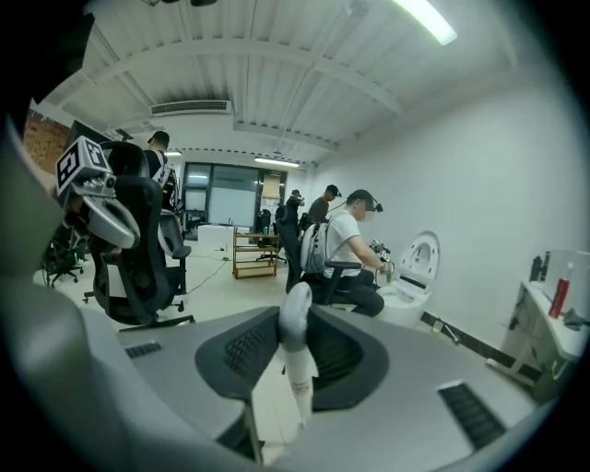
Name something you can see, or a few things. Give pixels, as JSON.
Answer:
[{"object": "white broom handle", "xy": [296, 355]}]

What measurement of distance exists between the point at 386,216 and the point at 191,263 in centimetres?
342.7

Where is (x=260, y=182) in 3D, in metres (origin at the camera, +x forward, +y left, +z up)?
(3.902, 0.984, 1.486)

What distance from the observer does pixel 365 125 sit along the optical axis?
2123 mm

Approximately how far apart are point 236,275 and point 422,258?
2314 mm

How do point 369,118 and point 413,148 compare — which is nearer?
point 413,148

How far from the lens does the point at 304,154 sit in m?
3.77

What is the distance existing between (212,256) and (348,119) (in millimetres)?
3923

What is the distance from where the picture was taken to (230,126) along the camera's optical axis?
2088 millimetres

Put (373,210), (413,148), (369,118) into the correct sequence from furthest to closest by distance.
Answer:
(369,118) → (413,148) → (373,210)

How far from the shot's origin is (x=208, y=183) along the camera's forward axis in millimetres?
3696

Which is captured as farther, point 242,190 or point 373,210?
point 242,190

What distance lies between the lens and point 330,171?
3.40 meters

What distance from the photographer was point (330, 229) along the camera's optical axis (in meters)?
1.01

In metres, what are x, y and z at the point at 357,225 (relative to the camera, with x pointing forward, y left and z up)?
(0.920, -0.442, 0.056)

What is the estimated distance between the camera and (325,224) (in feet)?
3.59

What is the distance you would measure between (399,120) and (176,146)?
5.31m

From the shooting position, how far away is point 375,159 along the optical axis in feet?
6.51
